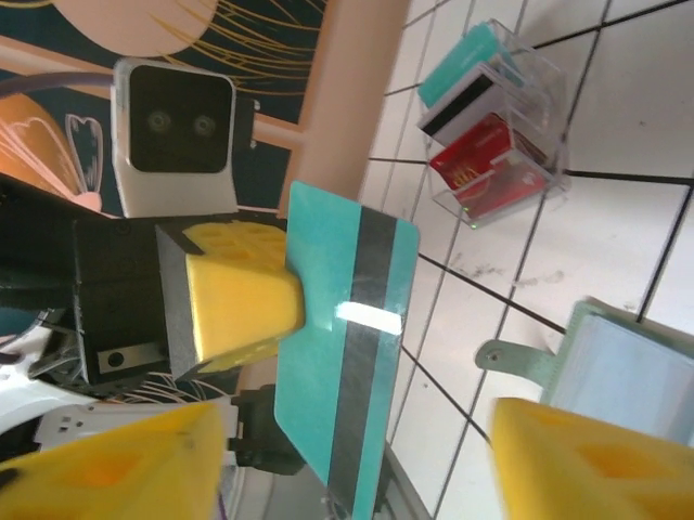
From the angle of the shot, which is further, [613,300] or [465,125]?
[465,125]

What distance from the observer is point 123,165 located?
175 mm

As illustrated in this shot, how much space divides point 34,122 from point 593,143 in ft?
2.28

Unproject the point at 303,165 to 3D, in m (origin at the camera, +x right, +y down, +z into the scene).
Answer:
(-0.074, -0.169, 0.728)

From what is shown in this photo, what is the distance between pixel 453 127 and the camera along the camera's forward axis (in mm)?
350

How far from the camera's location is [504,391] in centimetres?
31.0

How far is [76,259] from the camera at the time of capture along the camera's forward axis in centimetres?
16.3

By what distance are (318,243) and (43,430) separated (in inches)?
18.00

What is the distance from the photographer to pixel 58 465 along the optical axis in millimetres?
65

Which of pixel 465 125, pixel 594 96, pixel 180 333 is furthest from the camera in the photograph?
pixel 465 125

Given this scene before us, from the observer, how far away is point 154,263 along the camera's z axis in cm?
17.5

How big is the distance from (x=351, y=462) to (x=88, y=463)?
6.5 cm

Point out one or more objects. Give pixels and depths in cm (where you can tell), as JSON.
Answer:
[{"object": "teal credit card", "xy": [347, 358], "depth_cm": 11.0}, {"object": "small clear box", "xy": [493, 119]}]

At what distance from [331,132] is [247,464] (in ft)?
1.71

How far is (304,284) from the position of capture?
125 millimetres

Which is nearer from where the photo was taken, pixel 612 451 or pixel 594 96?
pixel 612 451

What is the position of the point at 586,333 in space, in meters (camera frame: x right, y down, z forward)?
(0.140, 0.040, 0.248)

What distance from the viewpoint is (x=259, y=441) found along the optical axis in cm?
45.1
